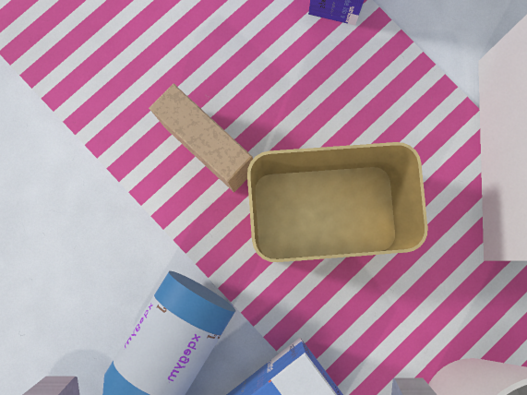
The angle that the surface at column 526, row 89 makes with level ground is 90 deg.
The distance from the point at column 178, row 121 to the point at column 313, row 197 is 9.5 centimeters.
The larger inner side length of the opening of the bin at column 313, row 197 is 8.6 centimeters.
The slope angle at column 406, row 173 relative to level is 90 deg.
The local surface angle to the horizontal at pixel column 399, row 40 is 0 deg.
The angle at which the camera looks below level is 82 deg.
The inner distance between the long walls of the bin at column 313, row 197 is 5.4 centimeters.
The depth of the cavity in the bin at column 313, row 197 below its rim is 5.8 centimeters.
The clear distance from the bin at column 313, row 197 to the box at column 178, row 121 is 0.4 centimeters.
